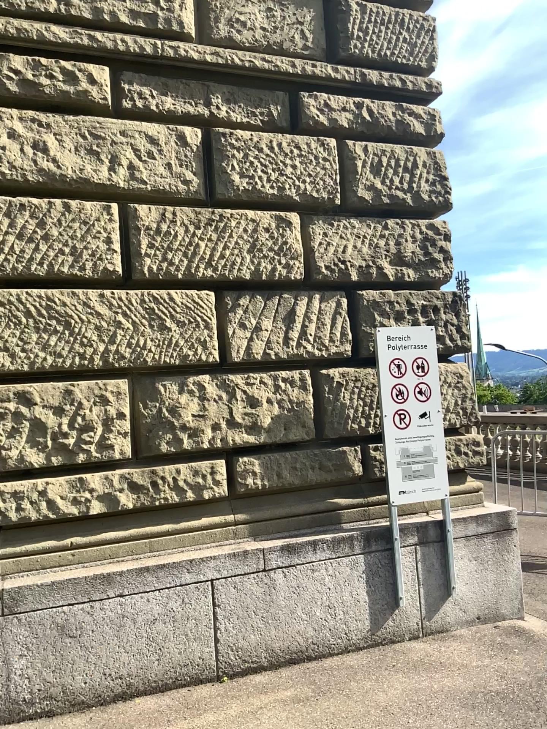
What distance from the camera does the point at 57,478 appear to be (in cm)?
323

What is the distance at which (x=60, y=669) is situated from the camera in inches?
119

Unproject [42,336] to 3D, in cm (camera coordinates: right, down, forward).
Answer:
(-123, -11, 327)

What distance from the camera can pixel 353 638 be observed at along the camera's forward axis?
355cm

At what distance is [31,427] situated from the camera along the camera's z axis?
10.5 feet

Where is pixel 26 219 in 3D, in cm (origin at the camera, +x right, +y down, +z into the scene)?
(-134, -75, 331)

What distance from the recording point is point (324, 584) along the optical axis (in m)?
3.56

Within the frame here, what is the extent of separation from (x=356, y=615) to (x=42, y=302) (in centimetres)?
253

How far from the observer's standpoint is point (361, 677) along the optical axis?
10.5 feet

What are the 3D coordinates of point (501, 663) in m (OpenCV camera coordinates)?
(1.26, 1.69, 3.34)

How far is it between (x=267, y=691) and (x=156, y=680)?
23.0 inches

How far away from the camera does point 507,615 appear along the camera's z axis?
3.97 metres

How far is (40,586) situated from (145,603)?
0.54m

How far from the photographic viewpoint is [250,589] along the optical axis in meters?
3.40

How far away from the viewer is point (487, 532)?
4.00 metres
